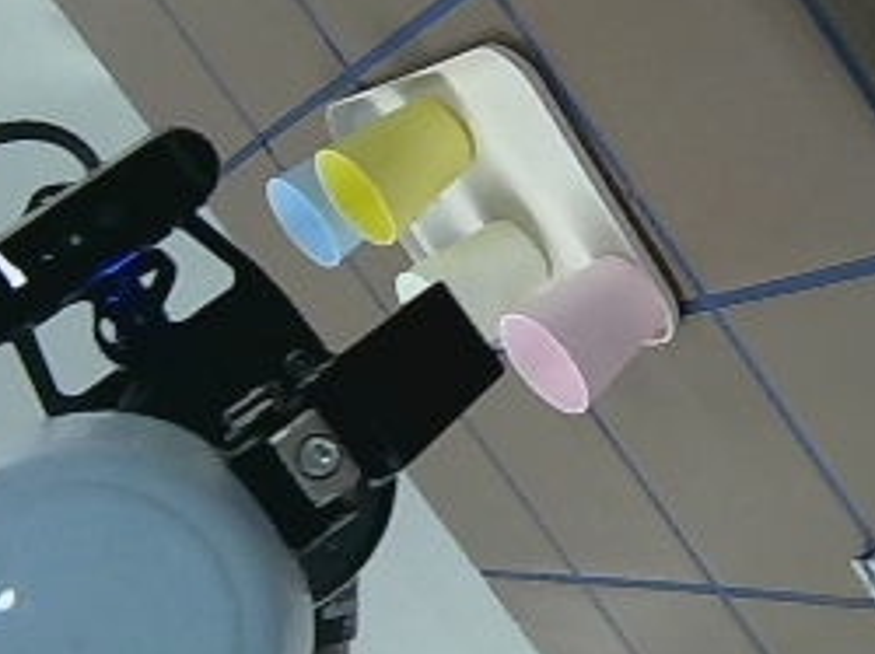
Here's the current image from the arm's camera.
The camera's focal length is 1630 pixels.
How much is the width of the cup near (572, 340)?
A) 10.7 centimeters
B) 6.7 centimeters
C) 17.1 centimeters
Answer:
B
